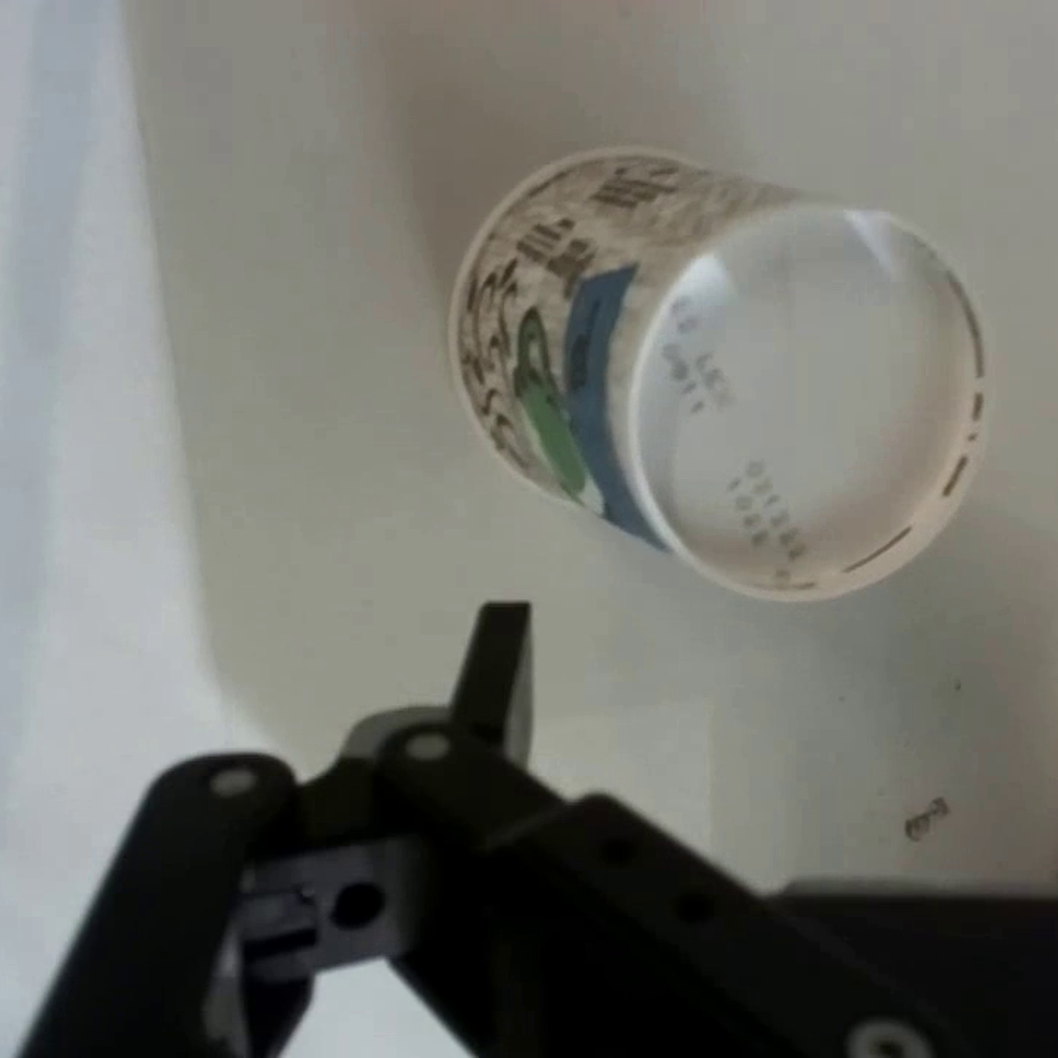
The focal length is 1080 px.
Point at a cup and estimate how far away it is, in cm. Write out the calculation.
Position in the image: (805, 397)
Edges: (670, 553), (766, 183)
Size in the image = sqrt((766 - 670)^2 + (553 - 183)^2) = 382 px
Real size: about 5.4 cm
Depth = focal length * real size / size in the image = 1080 * 5.4 / 382 = 15.3 cm
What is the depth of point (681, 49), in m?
0.256
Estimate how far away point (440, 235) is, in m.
0.253
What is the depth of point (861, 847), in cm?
32.6
